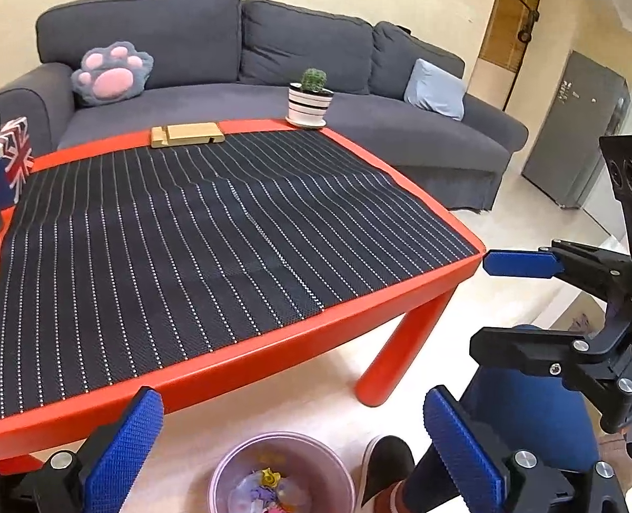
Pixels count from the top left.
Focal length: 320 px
Query: How far is the red table at x=185, y=378 from me, looking through this camera?
Result: 203 mm
Query: How far is the striped dark mat at x=211, y=241 from me, looking through this camera?
Result: 320 mm
Query: How far is the grey sofa at x=290, y=68 from me, looking through this camera?
Result: 1198 mm
Query: How far is the wooden stand at x=187, y=134 from me, looking through this camera?
Result: 502 mm
Query: How far is the point at x=175, y=493 from me, looking through this camera?
Result: 457 mm
Query: How far is the point at x=500, y=290 from me, looking through this camera?
Result: 1211 mm
